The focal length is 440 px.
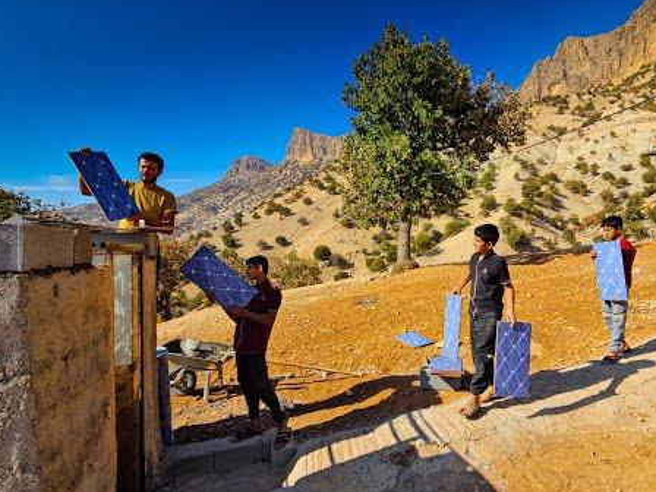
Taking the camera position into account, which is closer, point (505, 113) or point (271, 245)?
point (505, 113)

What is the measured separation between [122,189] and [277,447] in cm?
322

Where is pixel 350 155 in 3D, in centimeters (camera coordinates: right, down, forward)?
(103, -382, 1864)

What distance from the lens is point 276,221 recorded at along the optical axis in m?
48.0

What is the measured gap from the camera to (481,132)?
56.5 ft

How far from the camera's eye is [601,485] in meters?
3.40

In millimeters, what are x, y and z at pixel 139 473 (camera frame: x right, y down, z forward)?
(-1792, 2195, 4385)

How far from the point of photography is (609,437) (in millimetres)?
4027

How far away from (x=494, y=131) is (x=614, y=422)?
15049 mm

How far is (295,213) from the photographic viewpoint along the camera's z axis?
4939 centimetres

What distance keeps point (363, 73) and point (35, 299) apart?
17304 millimetres

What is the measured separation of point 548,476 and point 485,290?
1.80 metres

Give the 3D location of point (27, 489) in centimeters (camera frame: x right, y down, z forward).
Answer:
(-155, 127, 242)

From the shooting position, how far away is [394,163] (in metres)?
16.0

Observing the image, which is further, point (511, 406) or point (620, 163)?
point (620, 163)

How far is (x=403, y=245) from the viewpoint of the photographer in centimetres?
1837

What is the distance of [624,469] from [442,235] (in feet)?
105

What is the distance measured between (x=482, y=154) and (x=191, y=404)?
14.6m

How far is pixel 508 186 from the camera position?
132ft

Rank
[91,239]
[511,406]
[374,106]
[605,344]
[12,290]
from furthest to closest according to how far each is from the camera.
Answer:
[374,106] → [605,344] → [511,406] → [91,239] → [12,290]

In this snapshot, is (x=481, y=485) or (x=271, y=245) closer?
(x=481, y=485)

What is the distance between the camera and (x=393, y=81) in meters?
16.7

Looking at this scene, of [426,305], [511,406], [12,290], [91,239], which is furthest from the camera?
[426,305]
